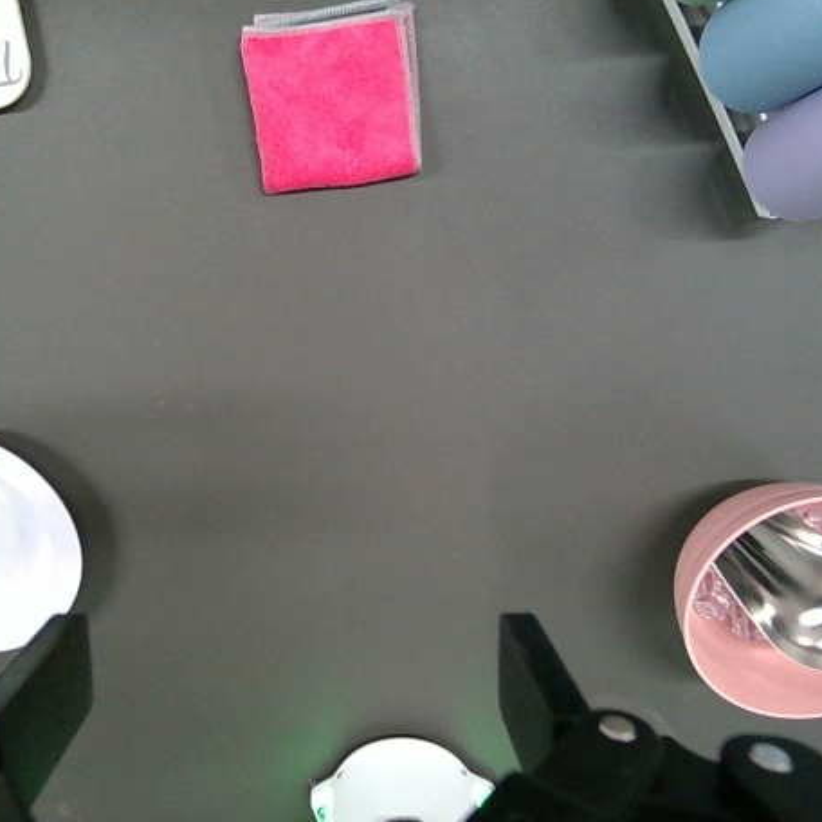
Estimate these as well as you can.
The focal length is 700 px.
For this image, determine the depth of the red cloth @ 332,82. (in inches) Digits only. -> 20.0
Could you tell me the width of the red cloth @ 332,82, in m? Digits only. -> 0.122
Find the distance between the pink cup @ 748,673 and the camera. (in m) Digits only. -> 0.576
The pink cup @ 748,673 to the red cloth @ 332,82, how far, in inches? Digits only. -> 22.9
